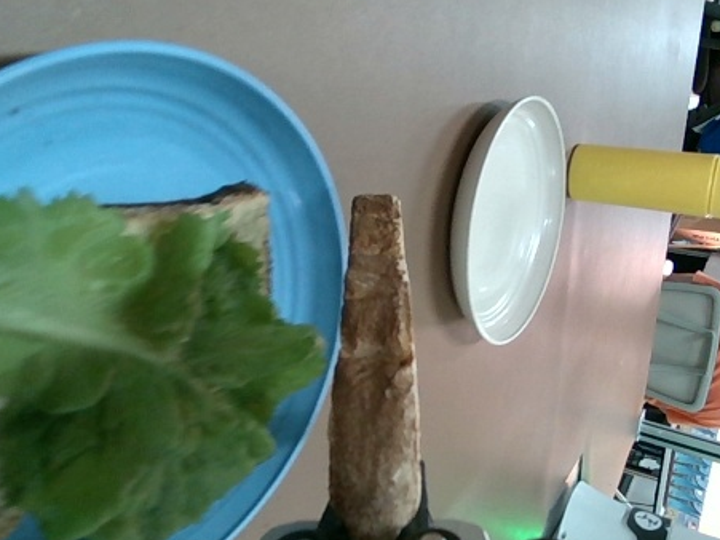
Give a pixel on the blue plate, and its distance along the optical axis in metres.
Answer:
(149,112), 0.219 metres

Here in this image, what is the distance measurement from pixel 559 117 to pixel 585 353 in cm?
40.6

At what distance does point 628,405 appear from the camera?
1.277 metres

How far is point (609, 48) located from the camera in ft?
2.316

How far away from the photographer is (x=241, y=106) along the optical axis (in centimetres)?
23.4

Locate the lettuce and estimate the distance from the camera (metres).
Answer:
(117, 369), 0.189 metres

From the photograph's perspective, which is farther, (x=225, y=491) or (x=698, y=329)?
(x=698, y=329)

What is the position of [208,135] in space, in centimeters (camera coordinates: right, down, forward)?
(-5.6, -5.1, 23.8)

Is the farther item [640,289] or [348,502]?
[640,289]

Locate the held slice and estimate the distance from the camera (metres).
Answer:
[379, 384], 0.127 metres

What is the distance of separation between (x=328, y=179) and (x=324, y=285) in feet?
0.170

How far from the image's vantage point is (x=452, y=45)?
39.7cm

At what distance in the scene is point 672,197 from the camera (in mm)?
578

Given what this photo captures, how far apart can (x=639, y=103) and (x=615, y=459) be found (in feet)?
2.443

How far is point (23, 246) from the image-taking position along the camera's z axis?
0.527ft

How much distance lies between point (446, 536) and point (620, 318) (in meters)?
1.031

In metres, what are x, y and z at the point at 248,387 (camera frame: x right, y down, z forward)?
(-0.042, 0.045, 0.243)

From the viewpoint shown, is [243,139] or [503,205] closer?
[243,139]

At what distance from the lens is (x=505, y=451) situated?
2.080 feet

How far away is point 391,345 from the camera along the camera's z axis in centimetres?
13.2
